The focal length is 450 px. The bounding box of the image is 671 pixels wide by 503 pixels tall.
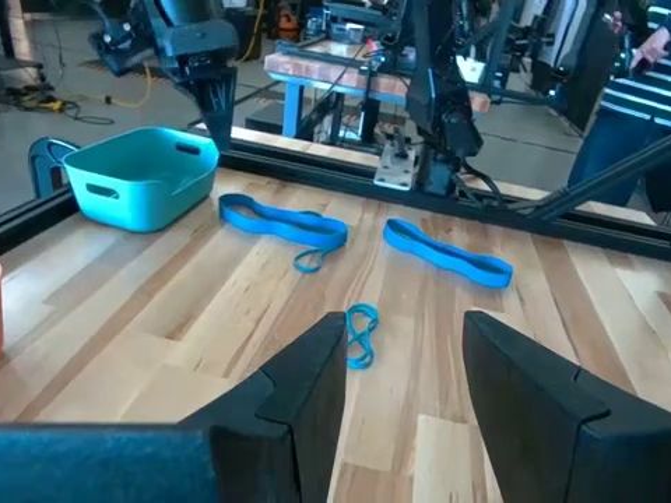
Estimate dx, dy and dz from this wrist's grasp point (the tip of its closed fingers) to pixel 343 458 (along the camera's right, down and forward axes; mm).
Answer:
(-13, 104, 160)

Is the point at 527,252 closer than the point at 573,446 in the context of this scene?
No

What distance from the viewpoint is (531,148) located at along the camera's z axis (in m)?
3.734

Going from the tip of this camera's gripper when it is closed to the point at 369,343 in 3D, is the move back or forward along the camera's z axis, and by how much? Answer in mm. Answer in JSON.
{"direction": "forward", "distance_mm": 252}

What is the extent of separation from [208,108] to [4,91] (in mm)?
3939

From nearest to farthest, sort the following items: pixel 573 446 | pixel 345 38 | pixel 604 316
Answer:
pixel 573 446 → pixel 604 316 → pixel 345 38

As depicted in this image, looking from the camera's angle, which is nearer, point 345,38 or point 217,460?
point 217,460

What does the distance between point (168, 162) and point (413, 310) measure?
13.88 inches

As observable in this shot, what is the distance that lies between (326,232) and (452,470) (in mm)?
284

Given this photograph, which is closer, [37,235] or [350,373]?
[350,373]

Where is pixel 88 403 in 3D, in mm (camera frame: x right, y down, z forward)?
(-149, 92, 283)

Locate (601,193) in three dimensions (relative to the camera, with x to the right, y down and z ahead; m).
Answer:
(0.335, -0.073, 0.544)

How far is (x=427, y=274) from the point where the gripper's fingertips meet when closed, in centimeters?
36.0

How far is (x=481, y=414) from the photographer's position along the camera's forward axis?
0.298 feet

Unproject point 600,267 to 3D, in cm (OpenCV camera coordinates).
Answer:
(32.0, 1.9, 52.1)

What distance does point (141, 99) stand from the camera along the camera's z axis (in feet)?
12.509

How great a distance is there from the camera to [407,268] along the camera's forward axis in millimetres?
464

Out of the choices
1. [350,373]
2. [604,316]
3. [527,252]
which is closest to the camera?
[350,373]

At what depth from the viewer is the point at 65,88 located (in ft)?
12.371

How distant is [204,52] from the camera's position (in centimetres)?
39.3

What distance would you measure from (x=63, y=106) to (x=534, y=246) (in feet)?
12.439

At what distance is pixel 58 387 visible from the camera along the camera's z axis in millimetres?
290

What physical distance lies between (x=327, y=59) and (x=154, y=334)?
1467 mm

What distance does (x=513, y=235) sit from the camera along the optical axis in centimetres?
56.8

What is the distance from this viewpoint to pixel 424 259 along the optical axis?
1.592 ft

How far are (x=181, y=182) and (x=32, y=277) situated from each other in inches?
8.49

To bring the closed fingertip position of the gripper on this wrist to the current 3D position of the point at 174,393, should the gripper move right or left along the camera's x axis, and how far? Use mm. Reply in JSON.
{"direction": "left", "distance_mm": 121}
